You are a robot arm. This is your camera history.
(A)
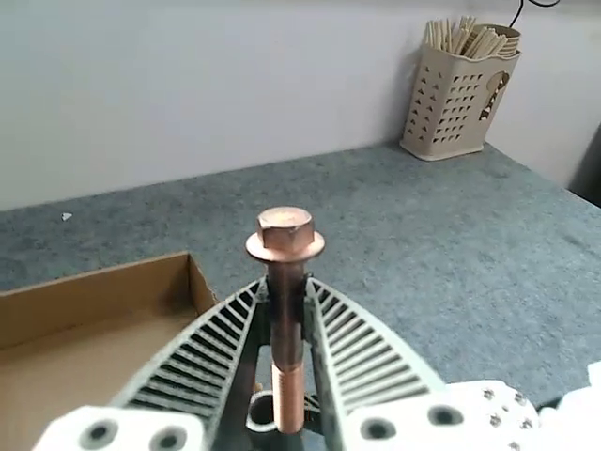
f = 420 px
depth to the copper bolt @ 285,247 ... 119 millimetres
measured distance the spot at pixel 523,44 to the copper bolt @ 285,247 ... 774 millimetres
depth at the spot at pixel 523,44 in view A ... 716 millimetres
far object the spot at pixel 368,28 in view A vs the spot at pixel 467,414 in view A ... The spot at pixel 368,28 in view A
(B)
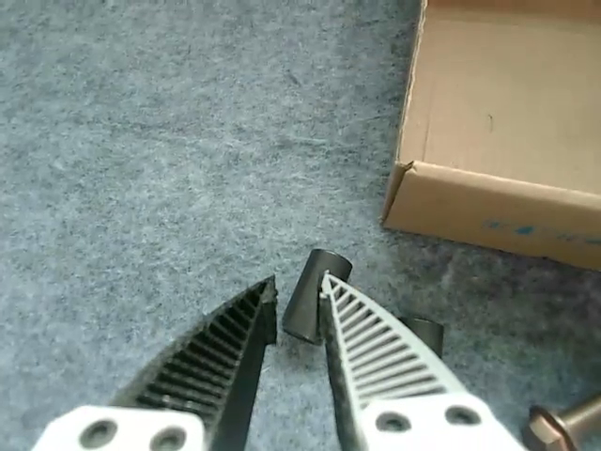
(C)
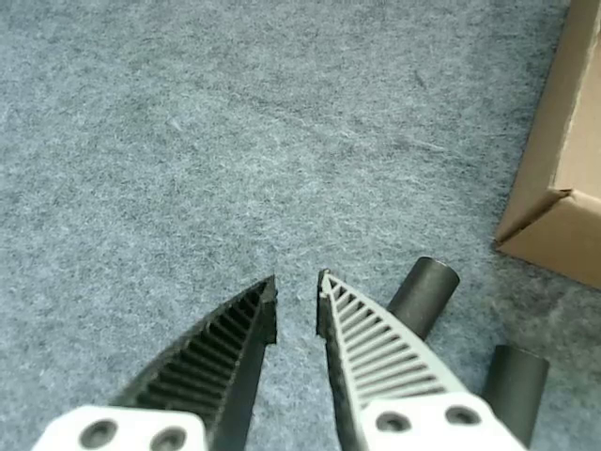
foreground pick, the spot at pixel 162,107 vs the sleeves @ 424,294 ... The sleeves @ 424,294
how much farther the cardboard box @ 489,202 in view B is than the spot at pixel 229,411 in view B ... 49 millimetres
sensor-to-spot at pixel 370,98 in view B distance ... 205 millimetres
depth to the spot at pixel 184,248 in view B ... 184 millimetres
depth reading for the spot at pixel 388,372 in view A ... 90 millimetres
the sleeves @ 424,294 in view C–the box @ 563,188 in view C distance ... 56 millimetres
